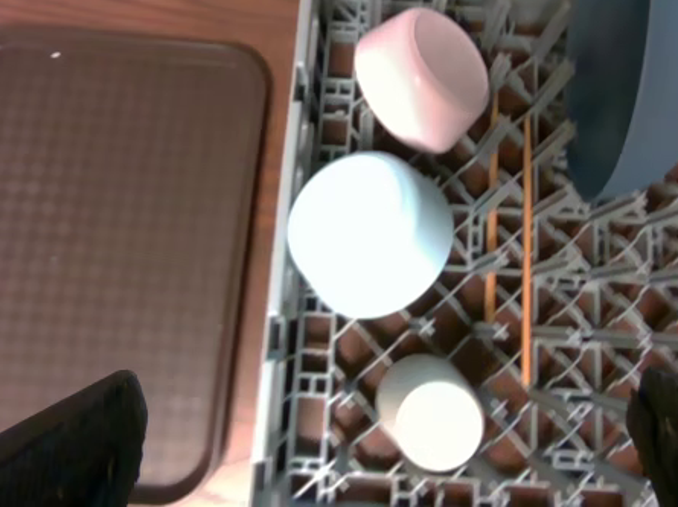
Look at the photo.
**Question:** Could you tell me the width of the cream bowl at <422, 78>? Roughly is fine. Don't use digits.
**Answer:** four inches

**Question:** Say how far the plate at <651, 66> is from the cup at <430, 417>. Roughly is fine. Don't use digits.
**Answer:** ten inches

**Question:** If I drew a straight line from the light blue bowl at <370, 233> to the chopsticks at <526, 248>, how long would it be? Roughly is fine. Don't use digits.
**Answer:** seven inches

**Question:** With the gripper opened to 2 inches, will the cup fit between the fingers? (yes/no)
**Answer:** no

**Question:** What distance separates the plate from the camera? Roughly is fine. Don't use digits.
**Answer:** nine inches

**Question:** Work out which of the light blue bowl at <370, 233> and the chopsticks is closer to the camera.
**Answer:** the light blue bowl

